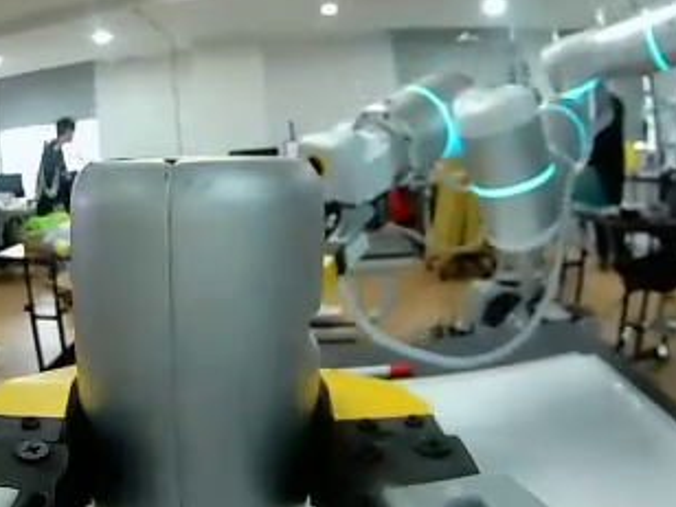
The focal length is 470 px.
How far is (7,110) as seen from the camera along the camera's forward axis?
418.4cm

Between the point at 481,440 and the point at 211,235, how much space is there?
1.705ft

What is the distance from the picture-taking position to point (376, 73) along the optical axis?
4.569 meters

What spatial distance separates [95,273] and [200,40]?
4971 millimetres

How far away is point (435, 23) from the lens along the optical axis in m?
4.776

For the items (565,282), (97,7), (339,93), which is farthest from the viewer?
(339,93)

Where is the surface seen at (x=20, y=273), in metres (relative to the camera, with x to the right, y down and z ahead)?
(-3.239, 0.321, 4.035)

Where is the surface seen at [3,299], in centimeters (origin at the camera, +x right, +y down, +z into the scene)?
(-283.9, 52.0, 328.3)

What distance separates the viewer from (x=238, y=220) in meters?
0.072

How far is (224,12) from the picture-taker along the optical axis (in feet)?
12.550

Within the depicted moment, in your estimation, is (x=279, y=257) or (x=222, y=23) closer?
(x=279, y=257)

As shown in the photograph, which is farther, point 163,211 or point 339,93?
point 339,93

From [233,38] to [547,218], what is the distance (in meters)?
4.603

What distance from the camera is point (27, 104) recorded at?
4204mm

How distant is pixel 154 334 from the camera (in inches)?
2.82

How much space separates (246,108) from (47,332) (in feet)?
9.682

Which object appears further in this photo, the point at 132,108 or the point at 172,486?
the point at 132,108

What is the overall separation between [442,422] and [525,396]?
0.131 metres

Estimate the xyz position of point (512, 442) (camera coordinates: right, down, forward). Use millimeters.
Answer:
(212, 219, 482)

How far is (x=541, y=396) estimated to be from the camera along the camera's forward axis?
57.0cm

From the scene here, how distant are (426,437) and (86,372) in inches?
2.52

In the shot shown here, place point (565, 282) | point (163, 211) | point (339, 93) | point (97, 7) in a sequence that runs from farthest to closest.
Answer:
point (339, 93)
point (97, 7)
point (565, 282)
point (163, 211)

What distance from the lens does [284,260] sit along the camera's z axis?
7.7 centimetres
